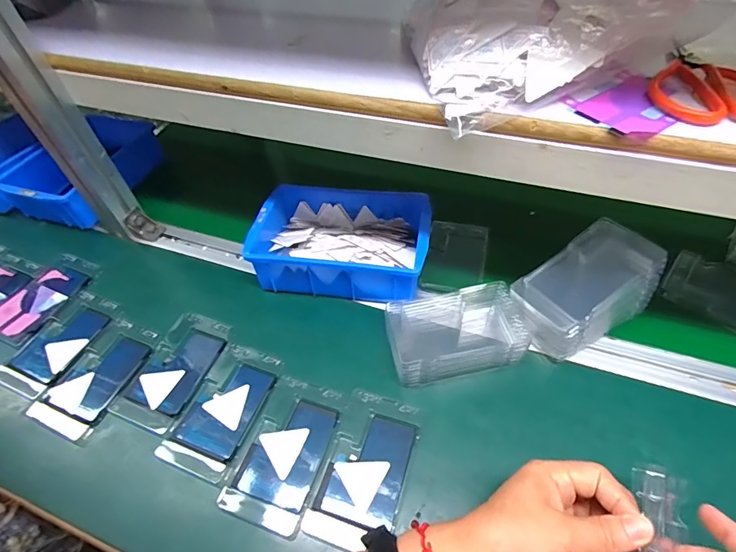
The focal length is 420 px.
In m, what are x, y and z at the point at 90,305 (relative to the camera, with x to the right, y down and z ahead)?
(-0.316, 0.034, 0.482)

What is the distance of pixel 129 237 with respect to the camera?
56.0cm

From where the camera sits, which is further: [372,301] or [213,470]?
[372,301]

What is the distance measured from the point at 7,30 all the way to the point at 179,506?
1.473 ft

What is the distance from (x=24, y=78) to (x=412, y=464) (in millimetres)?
513

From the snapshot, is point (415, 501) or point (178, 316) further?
point (178, 316)

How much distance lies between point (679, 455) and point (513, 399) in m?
0.143

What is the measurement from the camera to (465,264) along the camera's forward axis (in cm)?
51.5

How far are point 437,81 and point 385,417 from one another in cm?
29.2

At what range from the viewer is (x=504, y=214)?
0.944 m

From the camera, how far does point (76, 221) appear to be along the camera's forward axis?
0.575 metres

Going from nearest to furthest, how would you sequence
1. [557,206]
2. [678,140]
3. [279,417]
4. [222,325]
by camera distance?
1. [678,140]
2. [279,417]
3. [222,325]
4. [557,206]

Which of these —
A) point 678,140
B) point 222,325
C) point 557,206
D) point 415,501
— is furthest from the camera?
point 557,206

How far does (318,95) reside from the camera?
35.2 cm

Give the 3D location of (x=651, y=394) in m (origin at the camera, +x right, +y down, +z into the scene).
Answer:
(0.270, 0.113, 0.402)

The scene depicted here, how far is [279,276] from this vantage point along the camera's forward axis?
47.1 centimetres

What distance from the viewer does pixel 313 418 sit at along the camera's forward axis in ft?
1.301

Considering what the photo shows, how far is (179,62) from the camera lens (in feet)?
2.519

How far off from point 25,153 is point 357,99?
0.527 meters

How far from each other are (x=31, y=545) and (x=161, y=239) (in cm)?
45.5

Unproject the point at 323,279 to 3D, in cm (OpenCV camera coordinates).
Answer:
(-4.9, 0.4, 46.7)

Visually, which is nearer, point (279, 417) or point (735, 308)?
point (279, 417)

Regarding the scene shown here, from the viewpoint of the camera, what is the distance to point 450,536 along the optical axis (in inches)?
10.66
